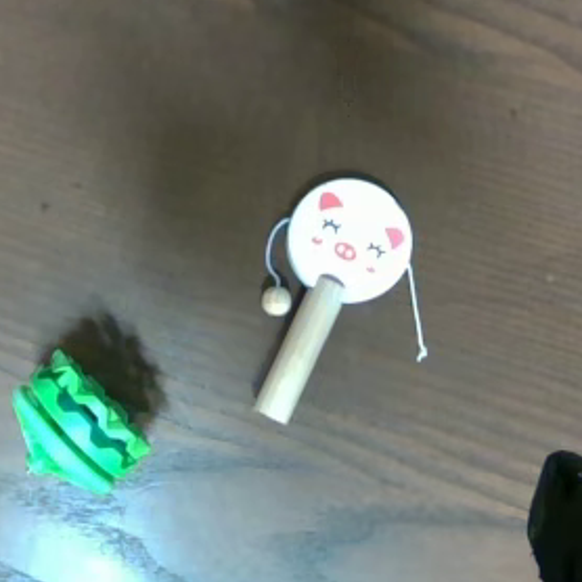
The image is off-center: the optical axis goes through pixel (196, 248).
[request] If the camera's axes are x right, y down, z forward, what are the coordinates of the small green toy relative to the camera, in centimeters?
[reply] (-3.7, 6.7, 22.9)
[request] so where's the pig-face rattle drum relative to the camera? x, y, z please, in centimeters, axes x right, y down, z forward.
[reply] (6.1, -0.9, 27.5)
